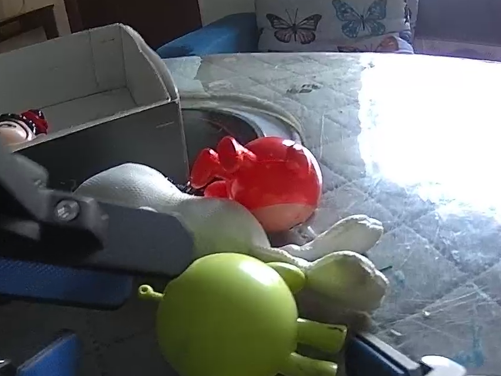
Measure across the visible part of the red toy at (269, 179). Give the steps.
True span ≈ 5.5 cm
Endpoints: (216, 149), (316, 206)
Apparent span = sqrt((316 - 216)^2 + (206 - 149)^2) = 115 px
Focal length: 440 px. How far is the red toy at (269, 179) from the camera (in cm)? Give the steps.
Depth = focal length * true span / apparent span = 440 * 5.5 / 115 = 21.0 cm
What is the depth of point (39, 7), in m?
2.309
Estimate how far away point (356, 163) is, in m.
0.288
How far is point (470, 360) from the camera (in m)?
0.151
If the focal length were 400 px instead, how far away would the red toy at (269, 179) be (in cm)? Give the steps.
Depth = focal length * true span / apparent span = 400 * 5.5 / 115 = 19.1 cm
